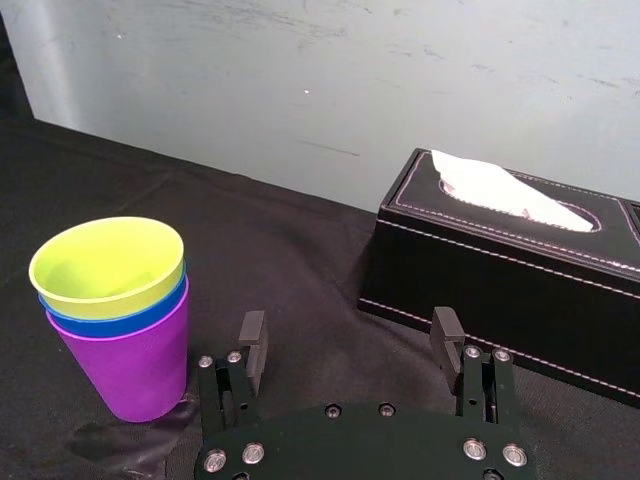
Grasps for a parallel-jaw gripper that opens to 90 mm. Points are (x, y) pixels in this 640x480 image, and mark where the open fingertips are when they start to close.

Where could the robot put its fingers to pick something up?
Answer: [[20, 329], [208, 279]]

